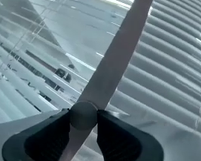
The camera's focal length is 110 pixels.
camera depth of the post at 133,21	14.3 cm.
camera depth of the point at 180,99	13.5 cm.
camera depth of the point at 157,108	13.3 cm.
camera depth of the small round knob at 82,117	11.9 cm.
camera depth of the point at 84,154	11.8 cm.
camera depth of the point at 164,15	15.4 cm.
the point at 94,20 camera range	16.3 cm.
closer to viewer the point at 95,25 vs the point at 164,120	The point at 164,120.
